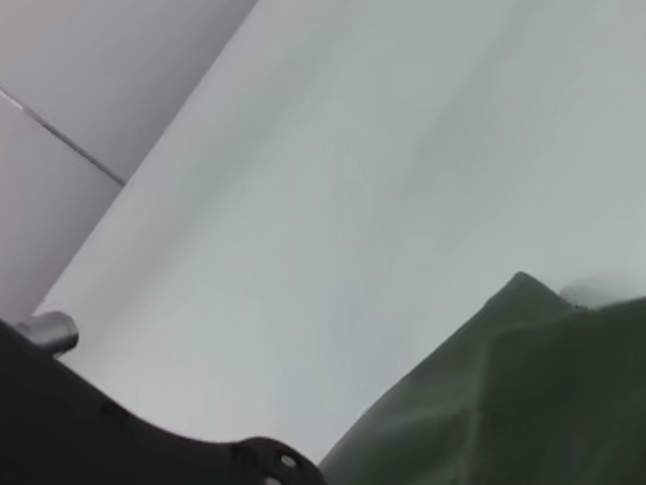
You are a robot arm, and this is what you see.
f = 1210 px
As the crow flies, the surface at (486, 218) to the surface at (57, 254) is fifty-three centimetres.
As the crow flies, the surface at (272, 73) to the surface at (423, 339) is thirty-eight centimetres.
As the crow flies, the surface at (75, 47) to the surface at (552, 268) is sixty centimetres.
